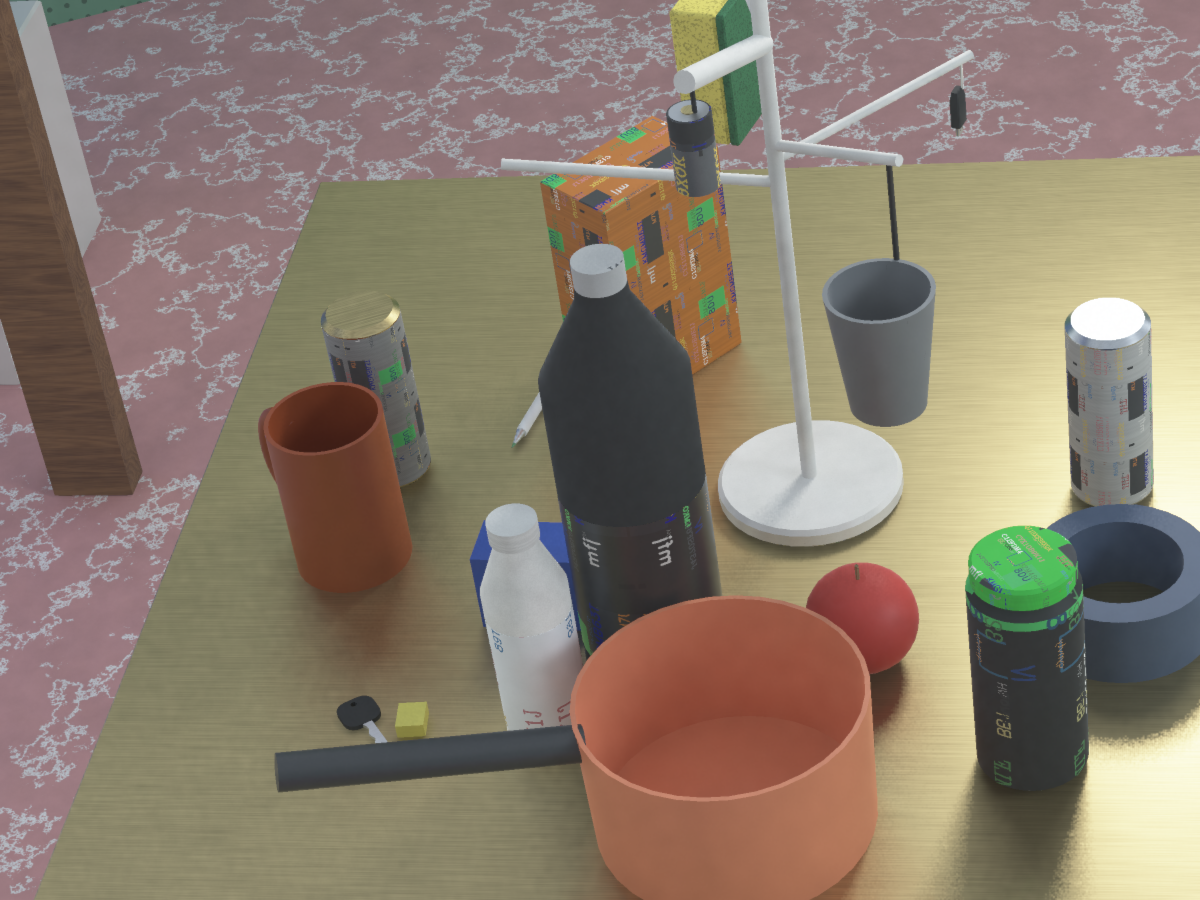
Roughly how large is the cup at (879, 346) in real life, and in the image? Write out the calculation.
Real size ≈ 10.0 cm
Endpoints: (879, 258), (879, 426)
Apparent size = 426 - 258 = 168 px
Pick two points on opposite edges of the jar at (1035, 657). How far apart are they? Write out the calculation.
Real size ≈ 6.4 cm
Endpoints: (970, 661), (1085, 655)
Apparent size = √((1085 - 970)² + (661 - 655)²) = 115 px
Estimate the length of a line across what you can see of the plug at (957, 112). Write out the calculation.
Real size ≈ 3.2 cm
Endpoints: (956, 86), (959, 135)
Apparent size = √((959 - 956)² + (135 - 86)²) = 49 px
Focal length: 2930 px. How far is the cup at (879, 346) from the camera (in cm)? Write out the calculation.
Distance from the camera = focal length · real size / apparent size = 2930 · 10.0 / 168 = 174.4 cm
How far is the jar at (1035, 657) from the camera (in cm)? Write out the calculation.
Distance from the camera = focal length · real size / apparent size = 2930 · 6.4 / 115 = 163.1 cm
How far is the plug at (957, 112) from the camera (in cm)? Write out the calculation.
Distance from the camera = focal length · real size / apparent size = 2930 · 3.2 / 49 = 191.3 cm
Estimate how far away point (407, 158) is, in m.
4.099
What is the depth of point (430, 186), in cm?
229.8
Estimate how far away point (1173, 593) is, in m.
1.738
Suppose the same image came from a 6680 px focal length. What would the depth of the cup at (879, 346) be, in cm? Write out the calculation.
Distance from the camera = focal length · real size / apparent size = 6680 · 10.0 / 168 = 397.6 cm
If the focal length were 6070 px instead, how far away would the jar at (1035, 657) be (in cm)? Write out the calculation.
Distance from the camera = focal length · real size / apparent size = 6070 · 6.4 / 115 = 337.8 cm
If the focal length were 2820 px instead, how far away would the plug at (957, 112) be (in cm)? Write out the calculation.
Distance from the camera = focal length · real size / apparent size = 2820 · 3.2 / 49 = 184.2 cm
